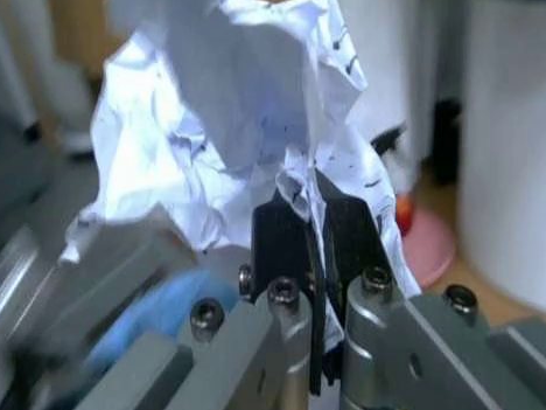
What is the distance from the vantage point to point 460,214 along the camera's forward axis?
86.2 cm

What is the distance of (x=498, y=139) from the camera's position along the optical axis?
685mm

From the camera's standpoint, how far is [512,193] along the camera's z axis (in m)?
0.683

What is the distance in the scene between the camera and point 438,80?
0.994 meters

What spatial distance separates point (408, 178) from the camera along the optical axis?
0.894m

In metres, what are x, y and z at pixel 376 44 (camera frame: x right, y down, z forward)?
(0.215, -0.251, 0.792)

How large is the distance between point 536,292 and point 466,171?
21.2 centimetres

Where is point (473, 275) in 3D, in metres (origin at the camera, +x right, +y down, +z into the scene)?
(0.400, 0.105, 0.772)

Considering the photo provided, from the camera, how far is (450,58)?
1010 mm

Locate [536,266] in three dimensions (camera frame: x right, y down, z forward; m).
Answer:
(0.471, 0.083, 0.691)

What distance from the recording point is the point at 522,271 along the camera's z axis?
2.344 ft

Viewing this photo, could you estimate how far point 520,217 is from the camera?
683mm

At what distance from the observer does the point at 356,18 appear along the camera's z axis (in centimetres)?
77.7

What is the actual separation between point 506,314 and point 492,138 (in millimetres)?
239
